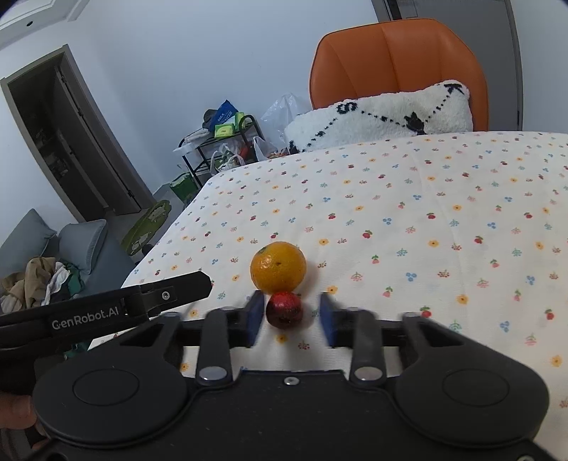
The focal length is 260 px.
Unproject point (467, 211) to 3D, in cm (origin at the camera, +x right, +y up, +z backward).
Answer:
(14.4, 1.9, -18.3)

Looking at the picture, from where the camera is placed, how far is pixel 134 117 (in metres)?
2.021

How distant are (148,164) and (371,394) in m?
2.889

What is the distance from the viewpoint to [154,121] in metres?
2.010

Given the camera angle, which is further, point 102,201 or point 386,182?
point 102,201

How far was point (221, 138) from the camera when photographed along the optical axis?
67.68 inches

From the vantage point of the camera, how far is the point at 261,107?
1717mm

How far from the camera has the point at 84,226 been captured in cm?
124.0

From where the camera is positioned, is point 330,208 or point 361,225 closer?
point 361,225

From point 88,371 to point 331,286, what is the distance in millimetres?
157

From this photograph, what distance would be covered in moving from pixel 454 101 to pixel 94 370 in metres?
0.711

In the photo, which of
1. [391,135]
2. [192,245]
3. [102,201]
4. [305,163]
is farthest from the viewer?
[102,201]

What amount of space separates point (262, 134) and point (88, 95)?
5.848ft

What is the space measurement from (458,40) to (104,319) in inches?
32.60

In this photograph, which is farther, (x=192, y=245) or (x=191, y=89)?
(x=191, y=89)

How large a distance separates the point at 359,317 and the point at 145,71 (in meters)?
2.435

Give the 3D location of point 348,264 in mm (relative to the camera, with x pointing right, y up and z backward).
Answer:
(41, -22, -190)

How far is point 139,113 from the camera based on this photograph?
6.479 ft

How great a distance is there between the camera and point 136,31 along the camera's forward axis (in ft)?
4.513

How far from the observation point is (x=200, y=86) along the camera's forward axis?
1.689m

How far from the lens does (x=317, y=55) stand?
596mm

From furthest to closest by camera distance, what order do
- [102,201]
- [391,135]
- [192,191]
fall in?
[102,201] → [192,191] → [391,135]

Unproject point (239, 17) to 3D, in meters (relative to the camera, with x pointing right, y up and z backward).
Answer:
(-0.338, 1.401, -1.253)
